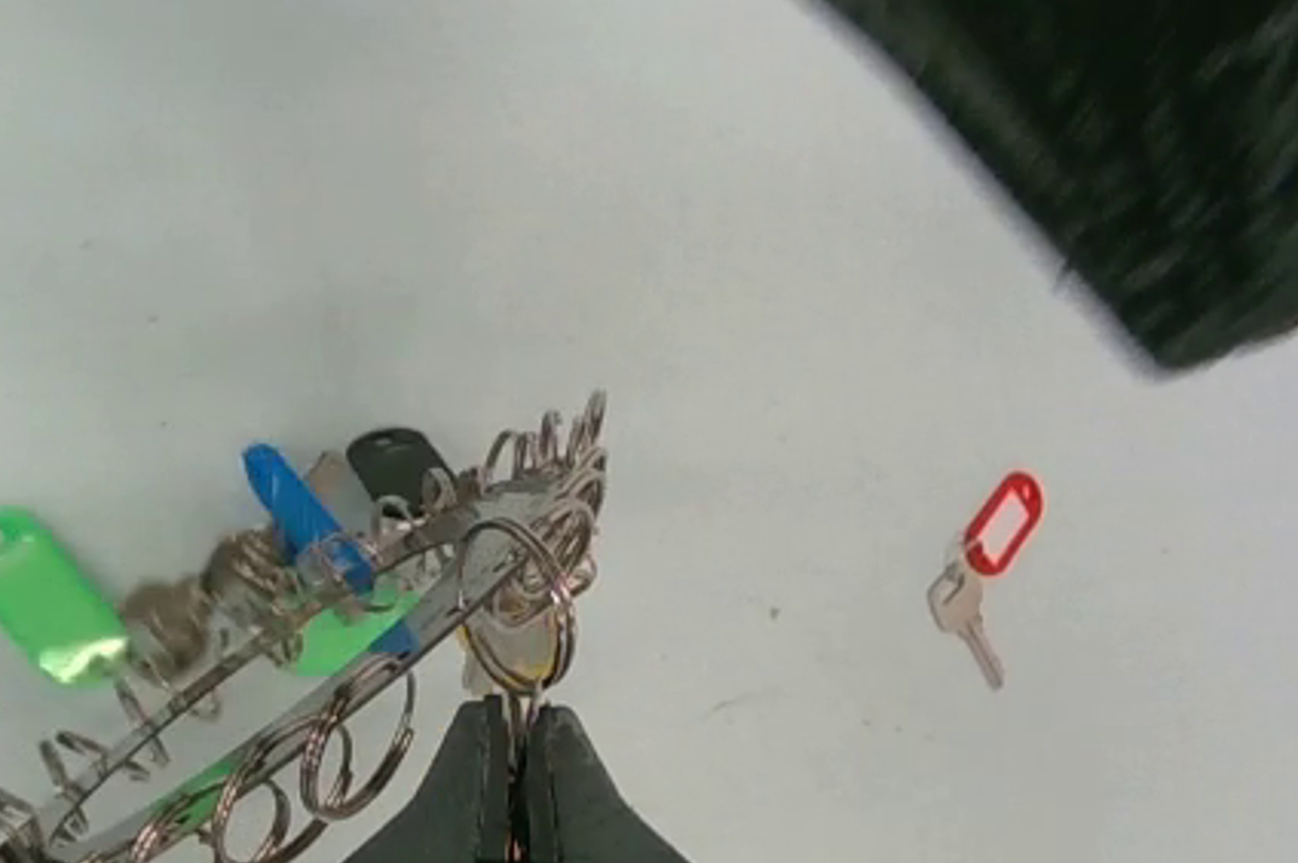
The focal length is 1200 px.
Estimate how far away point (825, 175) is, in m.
0.41
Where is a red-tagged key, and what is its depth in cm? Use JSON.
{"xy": [1002, 524], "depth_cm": 45.3}
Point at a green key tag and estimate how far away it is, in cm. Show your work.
Pixel: (10, 561)
Opposite edges: (5, 628), (78, 564)
Size in the image = √((78 - 5)² + (628 - 564)²) = 97 px
Actual size ≈ 2.3 cm
Depth = focal length × actual size / size in the image = 1200 × 2.3 / 97 = 28.5 cm
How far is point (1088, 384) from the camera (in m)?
0.48
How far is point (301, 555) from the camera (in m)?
0.31
